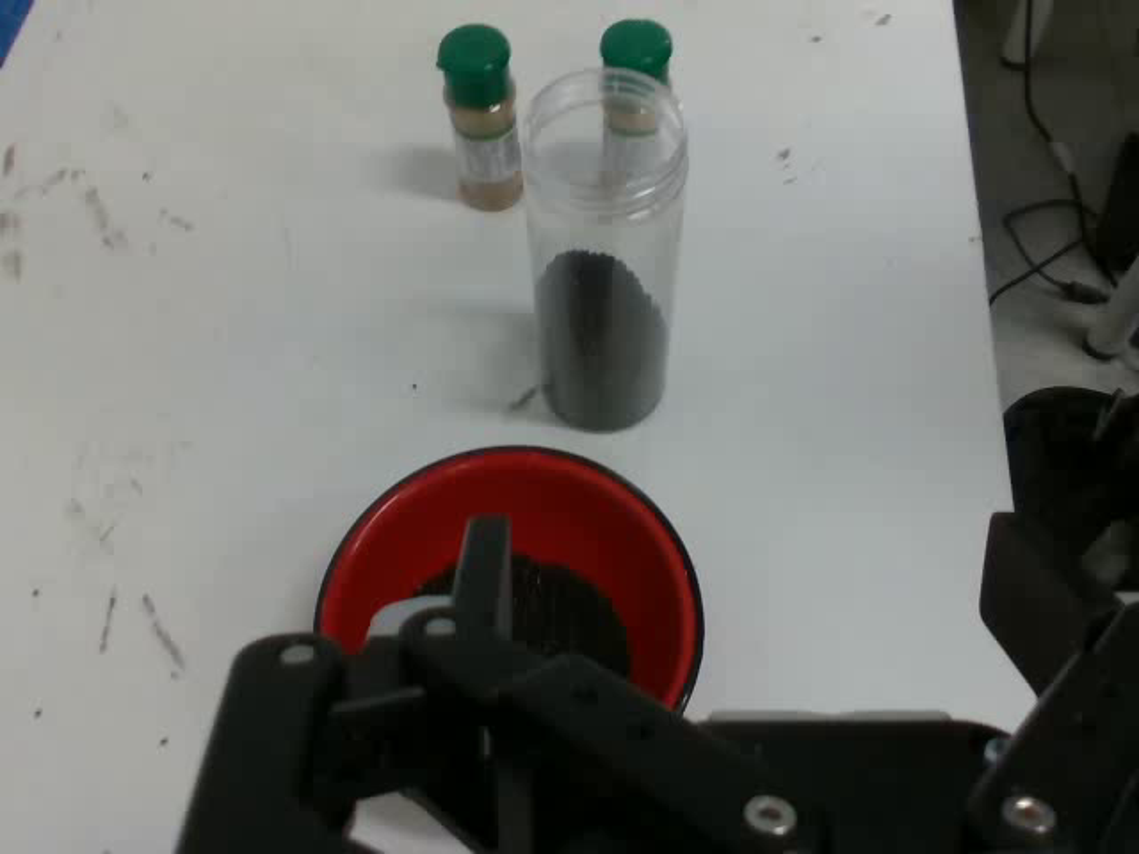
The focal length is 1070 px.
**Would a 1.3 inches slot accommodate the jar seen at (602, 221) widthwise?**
No.

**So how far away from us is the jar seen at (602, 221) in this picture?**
0.404 metres.

